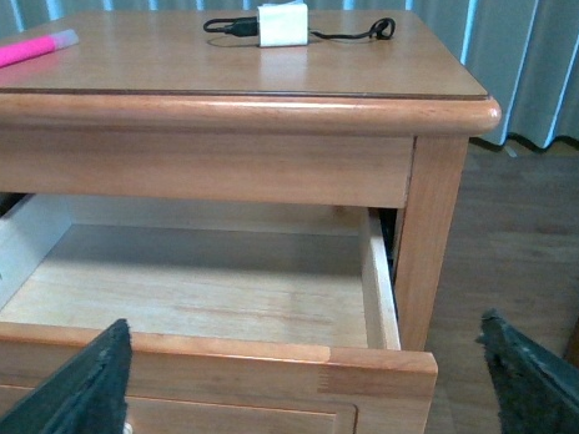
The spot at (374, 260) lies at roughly 40 centimetres from the camera.
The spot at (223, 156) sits 38 centimetres from the camera.
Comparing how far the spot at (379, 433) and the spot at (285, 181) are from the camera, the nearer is the spot at (379, 433).
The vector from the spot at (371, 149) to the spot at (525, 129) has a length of 131 centimetres.
